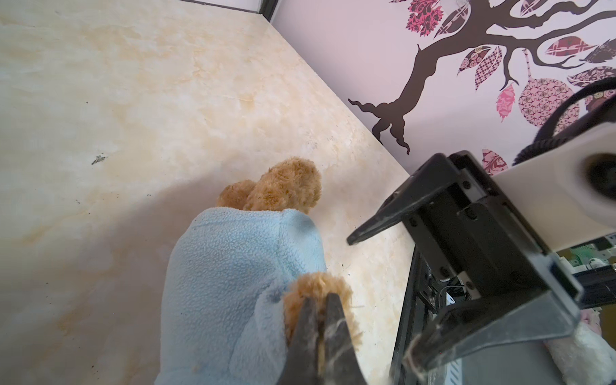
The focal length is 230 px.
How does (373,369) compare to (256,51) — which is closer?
(373,369)

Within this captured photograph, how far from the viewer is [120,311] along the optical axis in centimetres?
20.1

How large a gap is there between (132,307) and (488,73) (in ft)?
2.514

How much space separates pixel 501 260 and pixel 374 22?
670 millimetres

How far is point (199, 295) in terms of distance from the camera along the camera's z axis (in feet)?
0.440

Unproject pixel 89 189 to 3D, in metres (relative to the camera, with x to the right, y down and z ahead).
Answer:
(-0.213, -0.003, 0.232)

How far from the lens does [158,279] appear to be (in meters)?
0.226

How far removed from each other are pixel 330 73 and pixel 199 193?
1.965 ft

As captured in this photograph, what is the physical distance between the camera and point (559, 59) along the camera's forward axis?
0.455 metres

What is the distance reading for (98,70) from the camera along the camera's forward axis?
11.78 inches

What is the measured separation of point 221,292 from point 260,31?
0.675 metres

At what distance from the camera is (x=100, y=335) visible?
0.190m

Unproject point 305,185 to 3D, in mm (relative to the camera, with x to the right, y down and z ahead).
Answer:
(-1, -6, 204)

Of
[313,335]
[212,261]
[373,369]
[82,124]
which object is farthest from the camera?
[373,369]

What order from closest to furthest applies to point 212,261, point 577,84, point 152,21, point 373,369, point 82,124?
point 212,261
point 82,124
point 373,369
point 152,21
point 577,84

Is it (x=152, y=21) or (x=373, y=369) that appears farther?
(x=152, y=21)

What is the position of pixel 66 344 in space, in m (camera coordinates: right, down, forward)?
(-0.175, 0.103, 0.179)

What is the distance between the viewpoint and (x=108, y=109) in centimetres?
28.1

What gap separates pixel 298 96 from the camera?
0.542 meters

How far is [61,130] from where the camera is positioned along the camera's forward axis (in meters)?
0.244

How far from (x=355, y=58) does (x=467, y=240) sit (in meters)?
0.651

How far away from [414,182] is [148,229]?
254 millimetres
